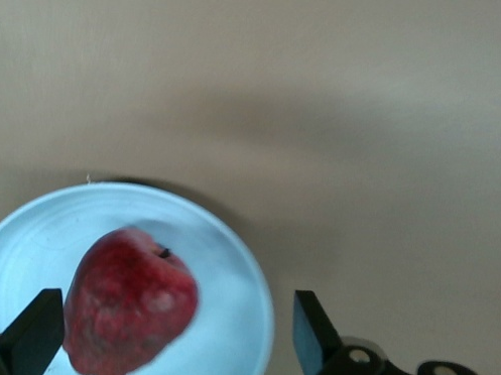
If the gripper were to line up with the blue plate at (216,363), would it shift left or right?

right

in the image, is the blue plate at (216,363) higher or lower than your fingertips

lower

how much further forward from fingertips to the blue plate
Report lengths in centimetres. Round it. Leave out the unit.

11

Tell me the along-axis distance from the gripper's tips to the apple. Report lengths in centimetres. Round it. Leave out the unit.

4

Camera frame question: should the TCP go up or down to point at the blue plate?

down

